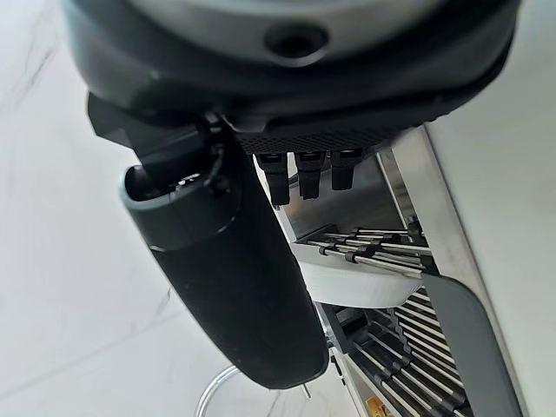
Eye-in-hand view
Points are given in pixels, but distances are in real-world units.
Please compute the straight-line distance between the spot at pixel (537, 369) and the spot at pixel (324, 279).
approx 11 cm

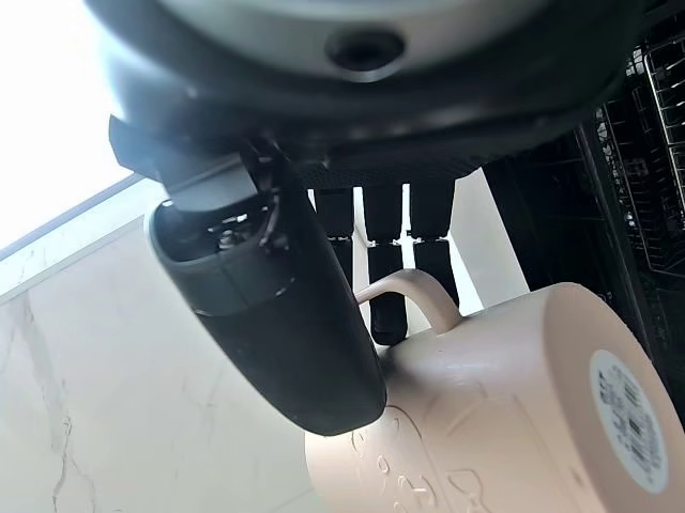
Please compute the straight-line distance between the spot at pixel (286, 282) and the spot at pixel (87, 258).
approx 82 cm

